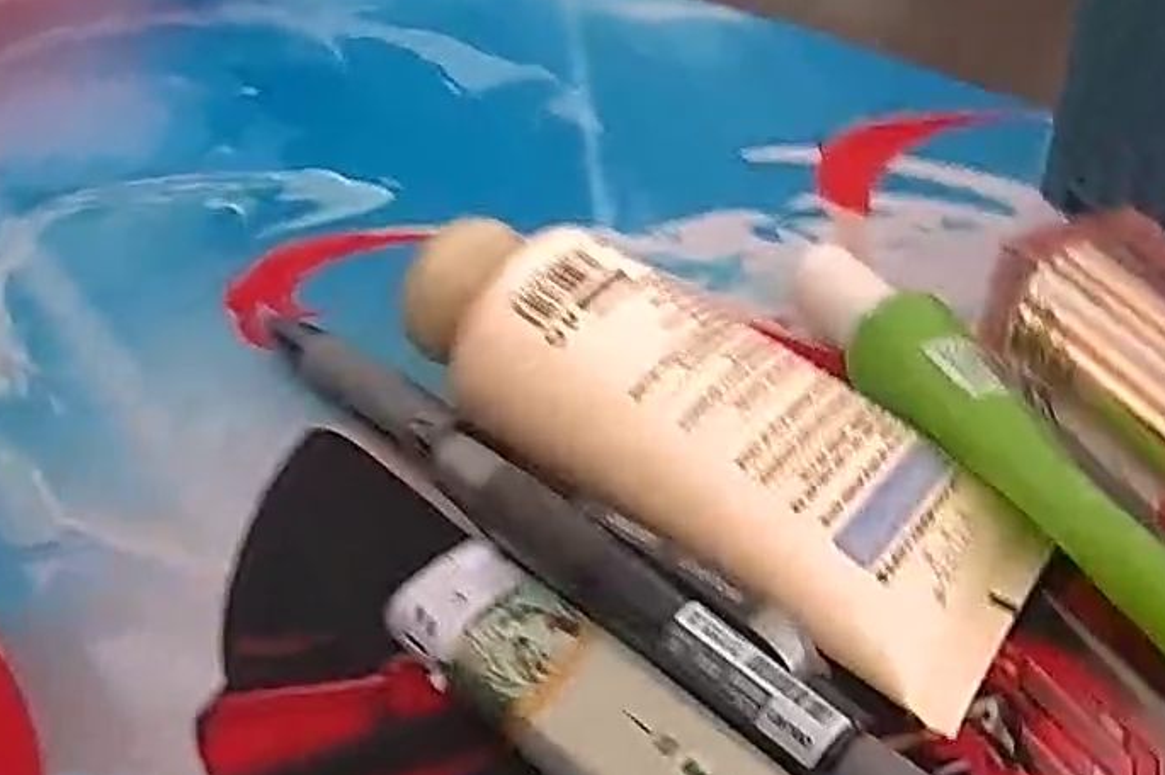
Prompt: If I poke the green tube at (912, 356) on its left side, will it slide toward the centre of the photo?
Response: no

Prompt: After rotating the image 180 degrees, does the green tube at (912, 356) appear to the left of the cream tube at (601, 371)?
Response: yes

